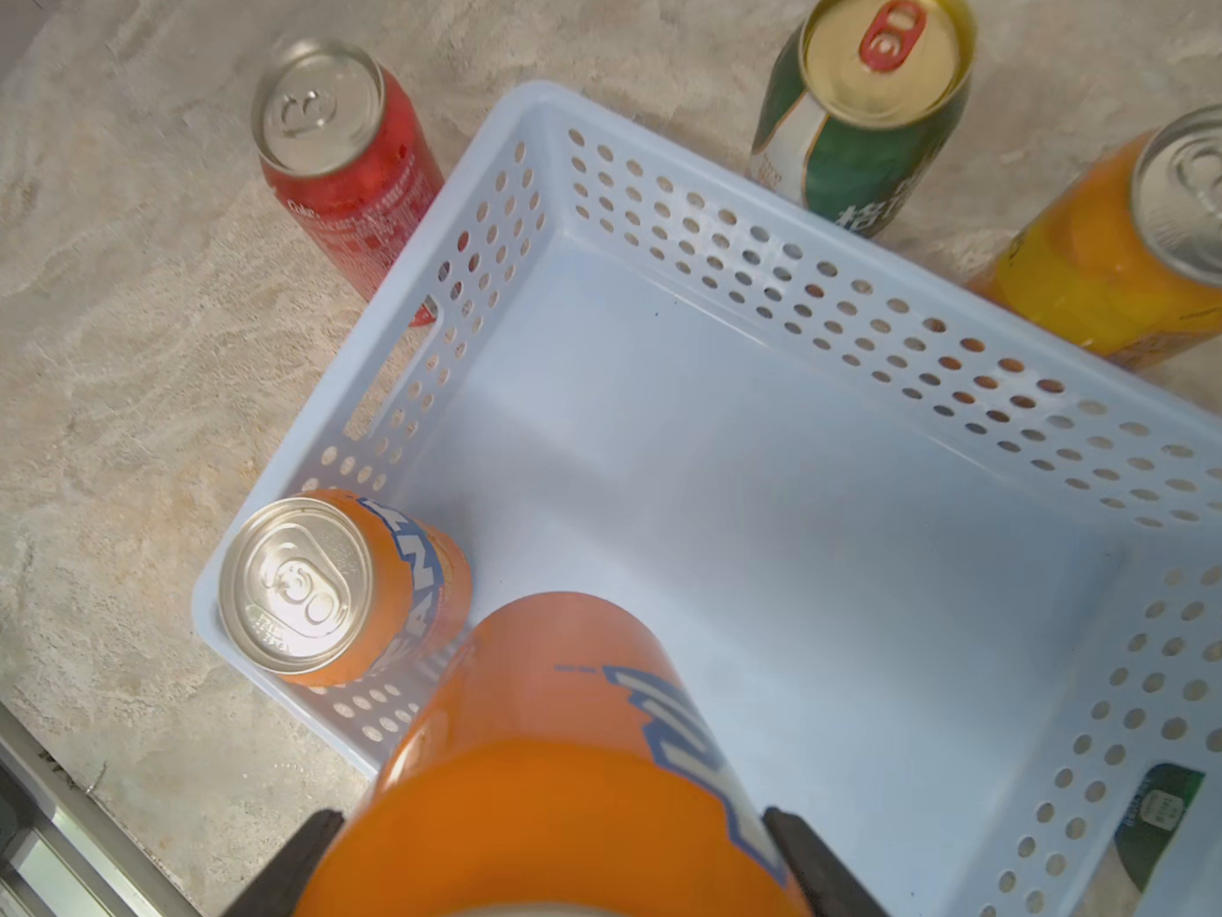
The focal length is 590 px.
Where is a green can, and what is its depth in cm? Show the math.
Location: (865, 100)
Edge pixels: (784, 48), (952, 131)
Span in pixels = √((952 − 784)² + (131 − 48)²) = 187 px
Physical span ≈ 6.2 cm
Depth = focal length × physical span / span in pixels = 590 × 6.2 / 187 = 19.6 cm
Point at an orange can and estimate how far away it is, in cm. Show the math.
Location: (345, 585)
Edge pixels: (311, 491), (373, 672)
Span in pixels = √((373 − 311)² + (672 − 491)²) = 191 px
Physical span ≈ 6.1 cm
Depth = focal length × physical span / span in pixels = 590 × 6.1 / 191 = 18.8 cm
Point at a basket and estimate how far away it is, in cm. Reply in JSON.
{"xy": [981, 581], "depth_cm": 26.9}
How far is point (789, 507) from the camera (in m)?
0.287
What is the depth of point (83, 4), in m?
0.408
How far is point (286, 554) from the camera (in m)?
0.197
